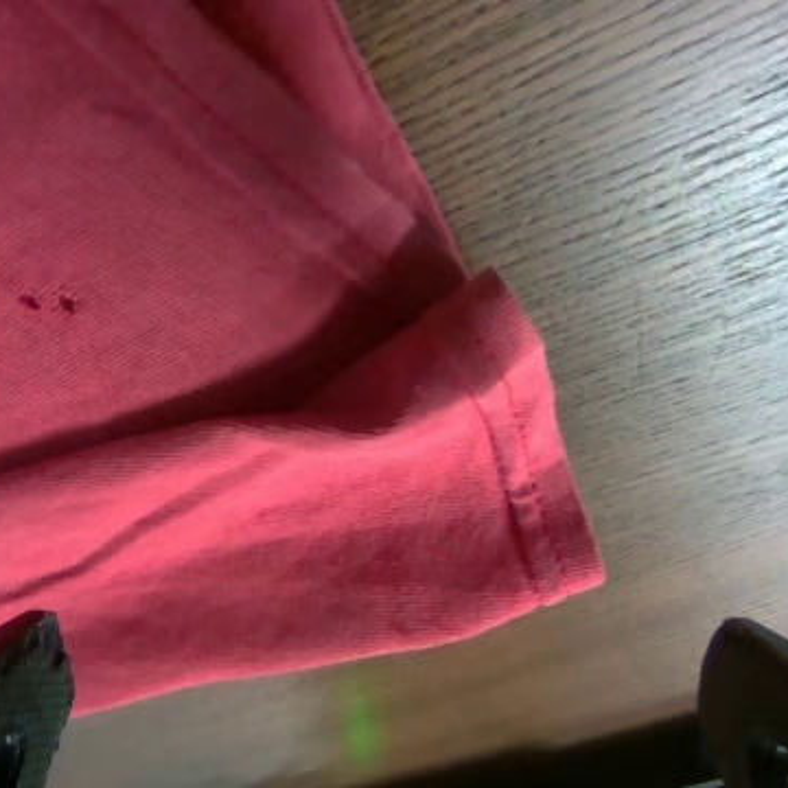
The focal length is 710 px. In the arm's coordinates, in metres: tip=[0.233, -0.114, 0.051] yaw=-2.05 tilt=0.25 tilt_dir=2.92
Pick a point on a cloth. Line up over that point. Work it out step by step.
Cloth: pixel (121, 384)
Spot straight below the gripper: (371, 452)
Offset right in the image ≈ -0.044 m
Offset up in the image ≈ 0.006 m
Image right, in the arm's axes = (cos(yaw), sin(yaw)) = (cos(-2.05), sin(-2.05)) = (-0.461, -0.887)
Image up, in the arm's axes = (-sin(yaw), cos(yaw)) = (0.887, -0.461)
Move = offset right × image right + offset up × image up = -0.044 × (-0.461, -0.887) + 0.006 × (0.887, -0.461) = (0.026, 0.036) m
Target = tip + move = (0.233, -0.114) + (0.026, 0.036) = (0.259, -0.078) m
Distance to move = √(0.026² + 0.036²) = 0.044 m
Lined up before the move (within 0.02 m)? 0.044 ≥ 0.02, so no
